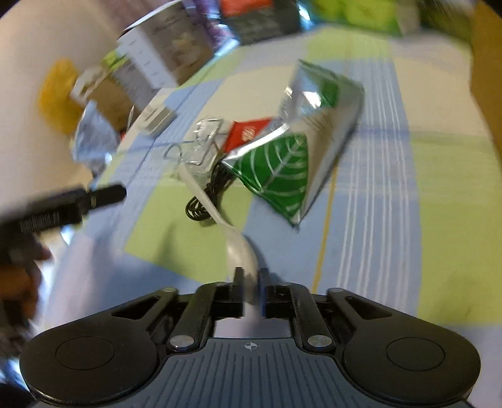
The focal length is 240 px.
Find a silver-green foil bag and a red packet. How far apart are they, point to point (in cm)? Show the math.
Silver-green foil bag: at (285, 166), depth ≈ 18.5 cm
Red packet: at (243, 132), depth ≈ 25.2 cm
Gap across the image ≈ 6.4 cm
Depth gap = 25.2 - 18.5 = 6.7 cm
Straight-line distance = √(gap across the image² + depth gap²) = √(6.4² + 6.7²) = 9.3 cm
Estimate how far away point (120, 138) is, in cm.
100.4
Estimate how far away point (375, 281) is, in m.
0.145
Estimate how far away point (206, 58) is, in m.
0.459
